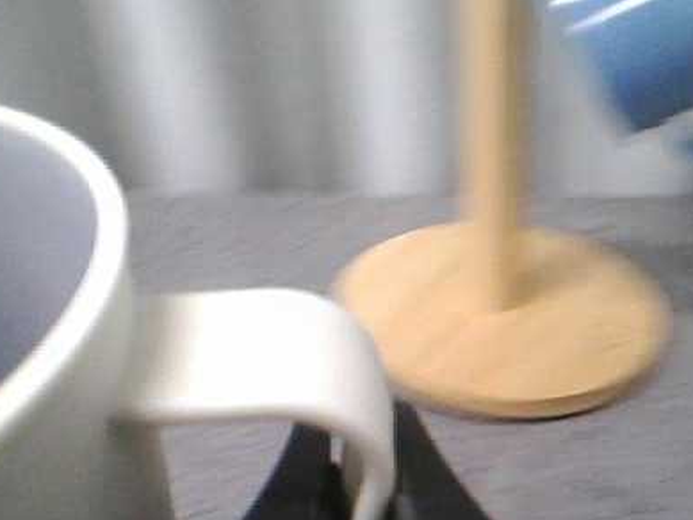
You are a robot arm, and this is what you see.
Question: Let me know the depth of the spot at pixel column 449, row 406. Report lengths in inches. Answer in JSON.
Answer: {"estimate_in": 12.5}

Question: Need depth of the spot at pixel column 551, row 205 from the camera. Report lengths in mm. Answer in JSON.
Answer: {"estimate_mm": 466}

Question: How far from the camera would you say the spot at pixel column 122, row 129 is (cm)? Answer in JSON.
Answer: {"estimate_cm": 51.3}

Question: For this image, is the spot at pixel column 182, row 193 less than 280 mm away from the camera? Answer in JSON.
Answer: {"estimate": false}

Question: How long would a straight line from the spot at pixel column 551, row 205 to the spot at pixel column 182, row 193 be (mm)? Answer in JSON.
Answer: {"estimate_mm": 216}

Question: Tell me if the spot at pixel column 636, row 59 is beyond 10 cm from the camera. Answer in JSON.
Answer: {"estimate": true}

